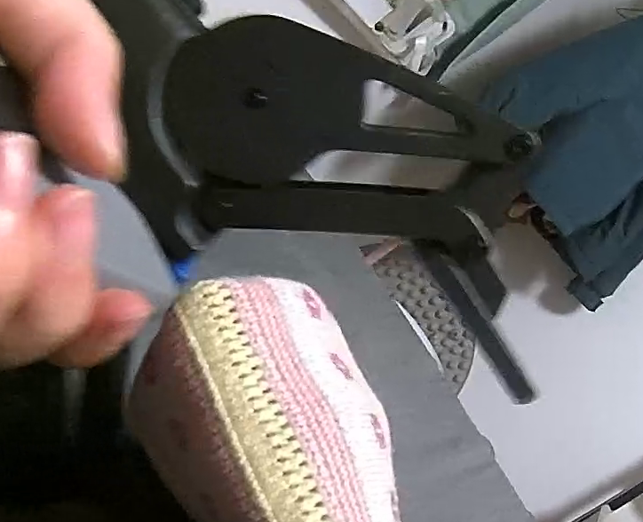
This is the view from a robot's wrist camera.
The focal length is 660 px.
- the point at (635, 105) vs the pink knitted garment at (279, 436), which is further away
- The point at (635, 105) is further away.
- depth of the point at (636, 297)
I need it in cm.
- Looks like 151.1 cm.
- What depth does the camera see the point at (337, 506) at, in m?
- I'd estimate 0.109 m.
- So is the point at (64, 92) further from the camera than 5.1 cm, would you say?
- Yes
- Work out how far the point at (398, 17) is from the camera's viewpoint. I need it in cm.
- Roughly 124.2 cm from the viewpoint.
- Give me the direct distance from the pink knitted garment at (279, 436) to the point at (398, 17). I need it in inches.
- It's about 49.3 in.
